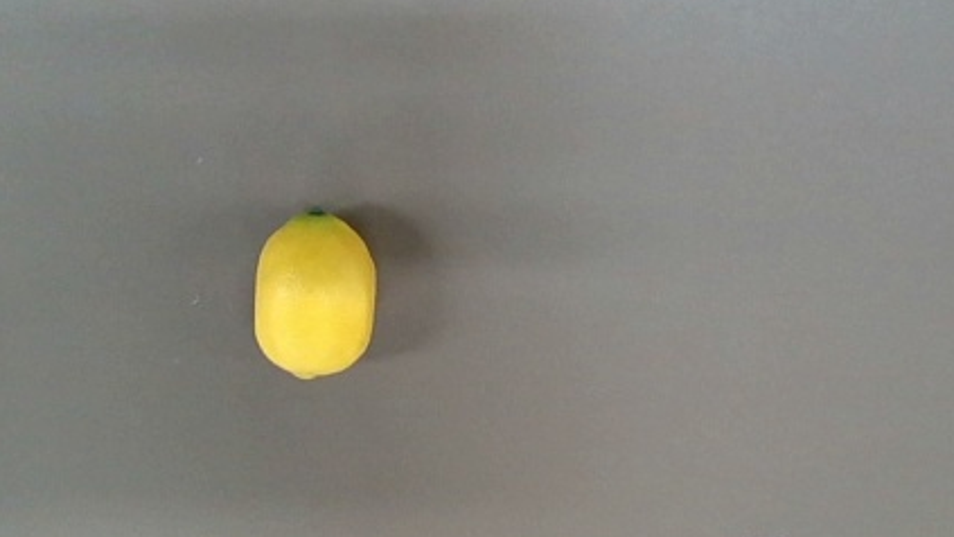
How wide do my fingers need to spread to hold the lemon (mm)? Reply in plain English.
Probably around 60 millimetres.
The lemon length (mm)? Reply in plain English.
About 87 millimetres.
